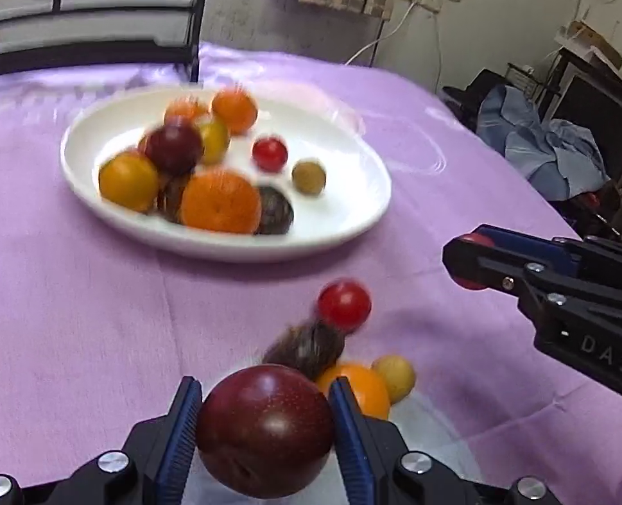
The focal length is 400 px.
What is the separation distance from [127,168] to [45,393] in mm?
133

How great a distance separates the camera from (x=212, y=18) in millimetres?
932

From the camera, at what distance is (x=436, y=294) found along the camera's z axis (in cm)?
27.5

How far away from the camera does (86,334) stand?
17.1cm

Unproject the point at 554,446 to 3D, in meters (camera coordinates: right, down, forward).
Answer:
(0.163, 0.118, 0.198)

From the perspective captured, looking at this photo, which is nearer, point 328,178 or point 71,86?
point 328,178

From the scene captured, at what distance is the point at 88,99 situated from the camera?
35.3 cm

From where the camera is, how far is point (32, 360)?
150 mm

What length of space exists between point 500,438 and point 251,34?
1.129 meters

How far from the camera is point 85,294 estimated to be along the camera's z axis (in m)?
0.188

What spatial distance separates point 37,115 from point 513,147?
1.106 meters

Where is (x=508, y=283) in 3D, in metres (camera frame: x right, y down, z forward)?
(0.082, 0.011, 0.147)

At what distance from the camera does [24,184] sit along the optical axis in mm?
237

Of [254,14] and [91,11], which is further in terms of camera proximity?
[254,14]

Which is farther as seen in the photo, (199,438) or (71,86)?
(71,86)

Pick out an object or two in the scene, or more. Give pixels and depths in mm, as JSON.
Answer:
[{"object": "dark red plum", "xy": [267, 431], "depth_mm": 93}]

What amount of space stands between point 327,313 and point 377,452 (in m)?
0.133

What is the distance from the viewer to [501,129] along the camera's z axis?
105.6 cm
